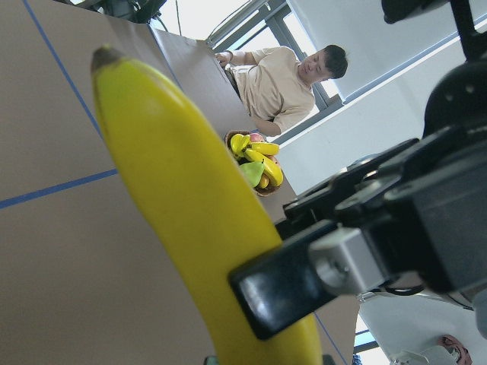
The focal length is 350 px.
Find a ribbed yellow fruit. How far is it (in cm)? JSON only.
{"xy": [185, 182], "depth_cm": 11.9}
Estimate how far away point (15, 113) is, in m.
0.546
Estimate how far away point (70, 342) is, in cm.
45.4
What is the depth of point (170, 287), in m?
0.638
